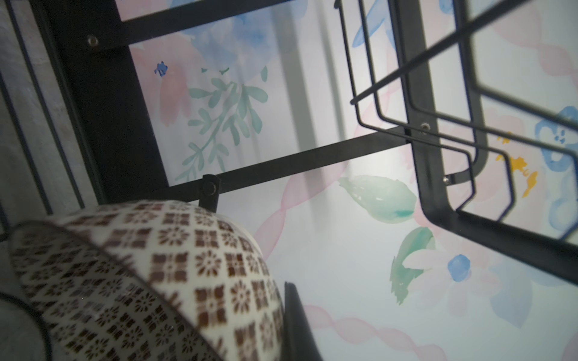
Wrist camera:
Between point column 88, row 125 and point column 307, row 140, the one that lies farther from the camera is point column 307, row 140.
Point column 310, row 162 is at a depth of 13cm.
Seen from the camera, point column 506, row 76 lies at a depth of 21cm.
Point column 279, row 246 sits 22cm from the camera.
